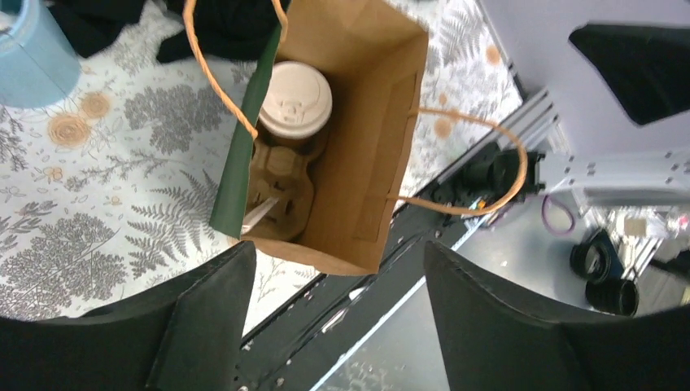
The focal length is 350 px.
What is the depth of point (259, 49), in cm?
46.8
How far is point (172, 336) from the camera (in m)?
0.077
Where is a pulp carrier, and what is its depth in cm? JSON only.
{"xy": [281, 177], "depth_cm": 47.0}
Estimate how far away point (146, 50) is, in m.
0.442
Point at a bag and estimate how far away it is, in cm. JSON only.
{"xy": [243, 155], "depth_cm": 24.0}
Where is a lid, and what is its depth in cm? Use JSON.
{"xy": [295, 101], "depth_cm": 39.3}
